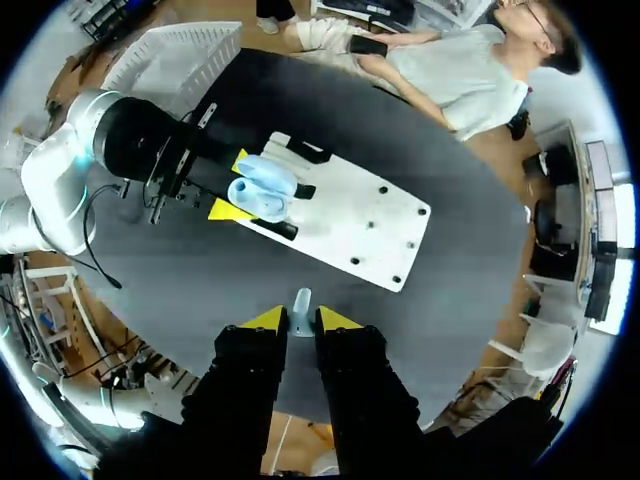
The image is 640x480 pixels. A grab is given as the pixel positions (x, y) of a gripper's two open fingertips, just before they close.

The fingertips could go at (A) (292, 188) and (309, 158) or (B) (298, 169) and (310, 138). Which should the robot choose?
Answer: B

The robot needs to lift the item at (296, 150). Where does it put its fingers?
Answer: [[302, 166], [314, 144]]

